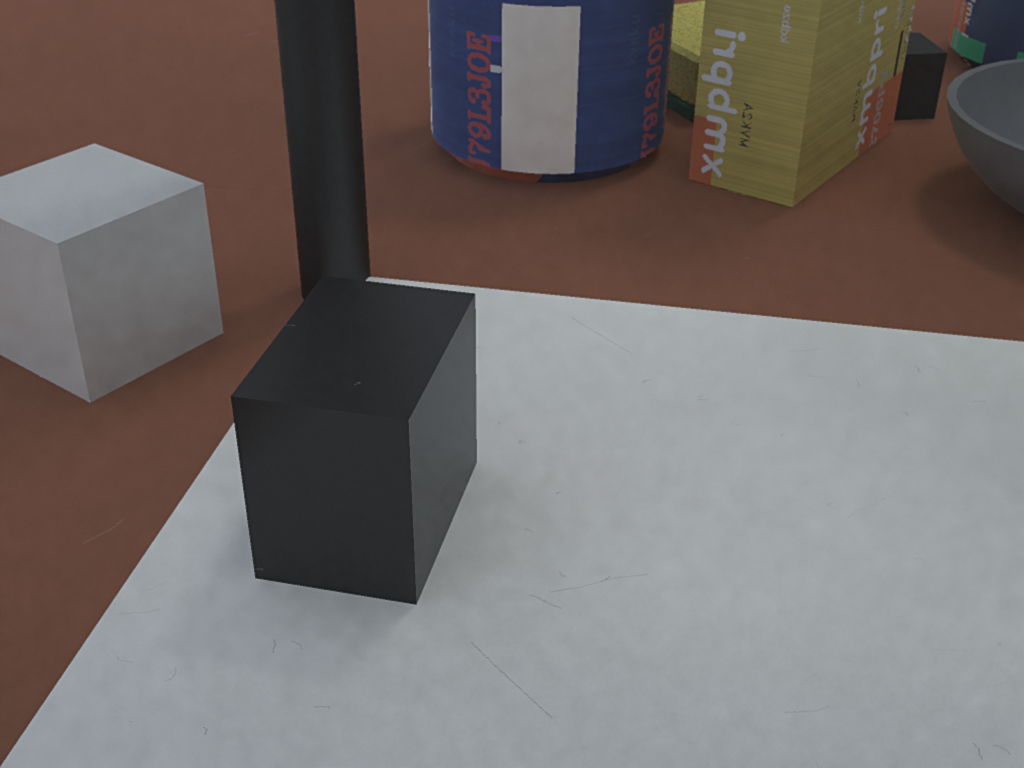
The Euclidean distance from pixel <450, 207> to the block at <103, 269> measures 14.2 centimeters.
From where the picture was taken, the block at <103, 269> is about 30.7 centimeters away.
The photo places pixel <778, 31> at a depth of 39.7 centimeters.
By my estimate, pixel <2, 181> is 32.4 centimeters from the camera.
The range from the camera to pixel <859, 335> is 33.8 centimeters.
